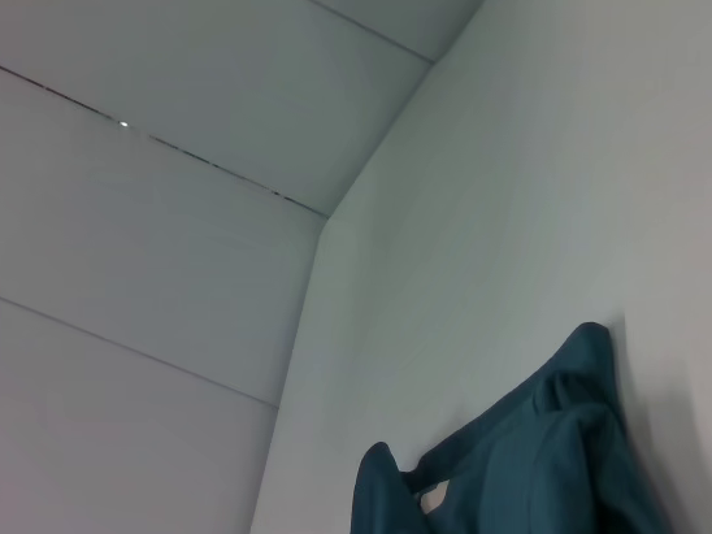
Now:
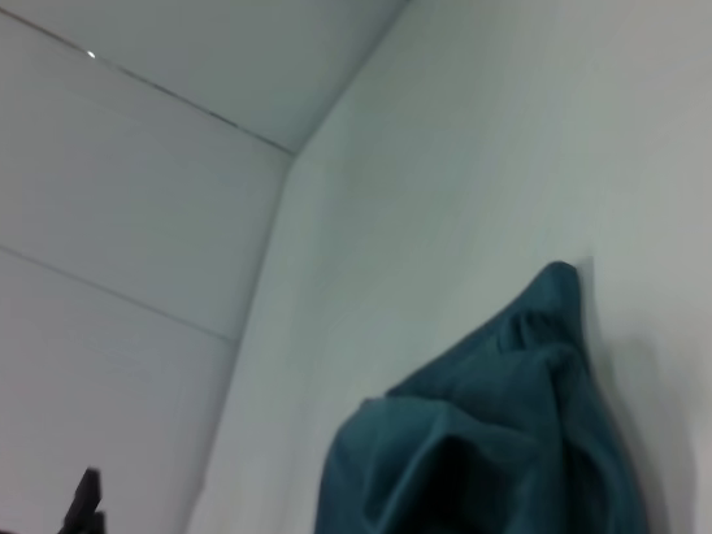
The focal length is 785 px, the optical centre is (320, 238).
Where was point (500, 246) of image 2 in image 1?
[532, 306]
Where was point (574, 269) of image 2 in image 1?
[607, 329]
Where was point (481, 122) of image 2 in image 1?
[508, 185]
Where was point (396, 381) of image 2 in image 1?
[434, 443]
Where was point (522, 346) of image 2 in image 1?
[558, 406]
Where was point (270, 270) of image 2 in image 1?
[305, 333]
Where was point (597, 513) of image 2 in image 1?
out of view
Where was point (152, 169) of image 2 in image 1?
[189, 236]
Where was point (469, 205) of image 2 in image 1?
[500, 267]
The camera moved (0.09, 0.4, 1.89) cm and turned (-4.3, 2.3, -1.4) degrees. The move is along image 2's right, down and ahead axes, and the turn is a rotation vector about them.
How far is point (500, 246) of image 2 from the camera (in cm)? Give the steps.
Match in image 1: (532, 306)
Lens distortion: small
With the camera's turn undone = (532, 306) rotated by (4.3, -2.3, 1.4) degrees = (497, 251)
Disparity in y = 251 - 246 = 5 px, too small to triangulate
Estimated depth ≈ 54.2 cm
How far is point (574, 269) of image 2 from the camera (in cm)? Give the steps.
Match in image 1: (607, 329)
Lens distortion: small
With the camera's turn undone = (607, 329) rotated by (4.3, -2.3, 1.4) degrees = (569, 275)
Disparity in y = 275 - 269 = 6 px, too small to triangulate
Estimated depth ≈ 43.8 cm
